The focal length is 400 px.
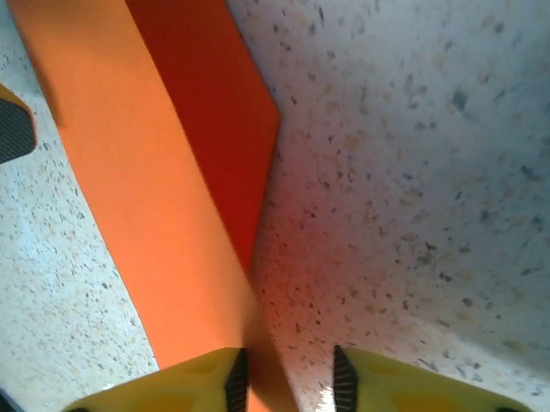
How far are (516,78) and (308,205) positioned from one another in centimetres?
5.9

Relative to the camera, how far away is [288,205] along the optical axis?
0.390 ft

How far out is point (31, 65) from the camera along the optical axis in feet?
0.593

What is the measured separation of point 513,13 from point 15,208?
0.864 feet

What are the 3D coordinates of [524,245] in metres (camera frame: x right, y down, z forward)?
(0.054, 0.008, 0.084)

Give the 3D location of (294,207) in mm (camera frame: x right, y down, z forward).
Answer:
(6, 1, 118)

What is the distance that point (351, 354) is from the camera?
8.2cm

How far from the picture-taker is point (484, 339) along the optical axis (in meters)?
0.094

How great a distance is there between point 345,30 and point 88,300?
0.193 metres

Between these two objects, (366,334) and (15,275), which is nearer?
(366,334)

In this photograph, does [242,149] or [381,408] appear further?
[242,149]

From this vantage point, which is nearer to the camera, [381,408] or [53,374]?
[381,408]

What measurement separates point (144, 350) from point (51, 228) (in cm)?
8.7

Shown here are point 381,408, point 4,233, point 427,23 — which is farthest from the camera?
point 4,233

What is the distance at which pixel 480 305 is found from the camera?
93 millimetres

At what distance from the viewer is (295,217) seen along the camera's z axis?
0.118m

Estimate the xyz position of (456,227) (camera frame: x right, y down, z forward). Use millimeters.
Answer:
(42, 5, 92)

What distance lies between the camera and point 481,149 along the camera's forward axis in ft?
0.277

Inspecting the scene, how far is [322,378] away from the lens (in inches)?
5.08

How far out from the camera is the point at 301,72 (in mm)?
105

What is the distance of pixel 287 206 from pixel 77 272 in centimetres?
15.1

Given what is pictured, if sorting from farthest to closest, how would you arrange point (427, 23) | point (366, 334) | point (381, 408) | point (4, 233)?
point (4, 233)
point (366, 334)
point (427, 23)
point (381, 408)

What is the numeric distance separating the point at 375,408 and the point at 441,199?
5.1 cm
